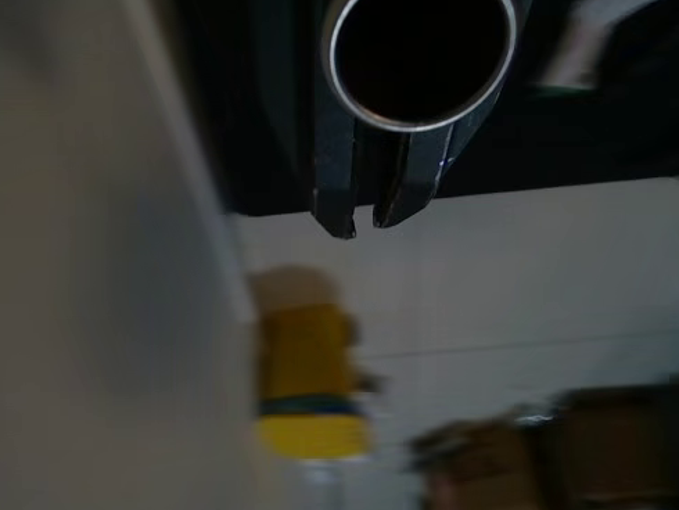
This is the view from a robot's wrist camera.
nearest to cam (the spot at <250, 419>|the spot at <556, 28>)	the spot at <556, 28>
distance camera to the spot at <234, 223>	38.6in
camera depth of the spot at <248, 211>	38.5in
farther from viewpoint the spot at <225, 154> vs the spot at <578, 47>	the spot at <225, 154>
